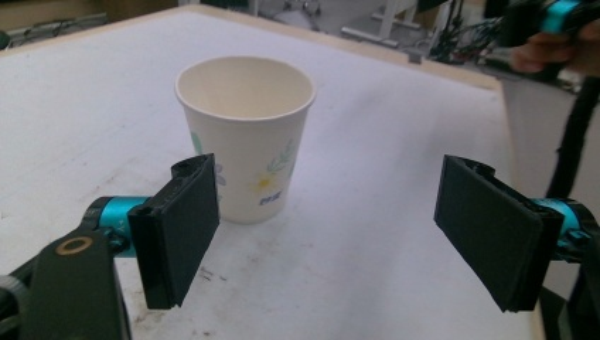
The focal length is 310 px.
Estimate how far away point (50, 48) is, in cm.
35.1
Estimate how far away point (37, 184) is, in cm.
19.7
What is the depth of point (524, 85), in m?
2.28
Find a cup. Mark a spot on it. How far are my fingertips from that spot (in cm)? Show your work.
Where the fingertips would meet: pixel (326, 190), depth ≈ 11.4 cm
Cup: pixel (244, 95), depth ≈ 19.1 cm
Forward = object depth − fingertip depth = 19.1 − 11.4 = 7.7 cm
Right of the fingertips ≈ -4.4 cm
Down from the fingertips ≈ -5.3 cm
Straight-line distance = √(forward² + right² + down²) = √(7.7² + (-4.4)² + (-5.3)²) = 10.3 cm
